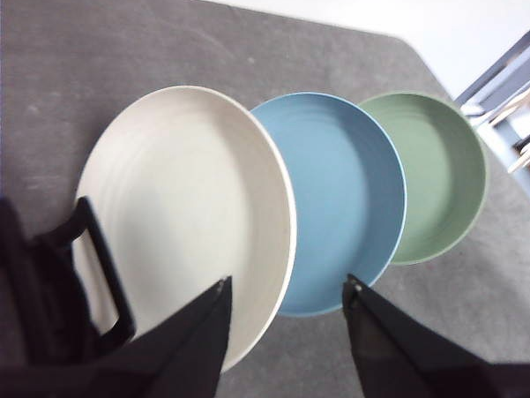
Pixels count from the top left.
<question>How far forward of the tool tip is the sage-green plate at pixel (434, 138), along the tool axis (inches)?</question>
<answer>14.0 in</answer>
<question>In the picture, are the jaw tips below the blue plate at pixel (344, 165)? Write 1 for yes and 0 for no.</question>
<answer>1</answer>
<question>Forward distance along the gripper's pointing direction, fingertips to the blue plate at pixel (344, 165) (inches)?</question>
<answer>9.8 in</answer>
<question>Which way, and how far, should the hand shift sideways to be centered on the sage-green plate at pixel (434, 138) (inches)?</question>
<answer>6.7 in to the right</answer>
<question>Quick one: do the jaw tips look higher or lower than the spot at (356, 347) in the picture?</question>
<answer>higher</answer>
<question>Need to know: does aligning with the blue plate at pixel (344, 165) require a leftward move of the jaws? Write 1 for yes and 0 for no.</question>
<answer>0</answer>
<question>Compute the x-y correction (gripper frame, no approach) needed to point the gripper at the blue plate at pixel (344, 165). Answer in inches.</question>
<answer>2.0 in to the right, then 0.9 in down</answer>
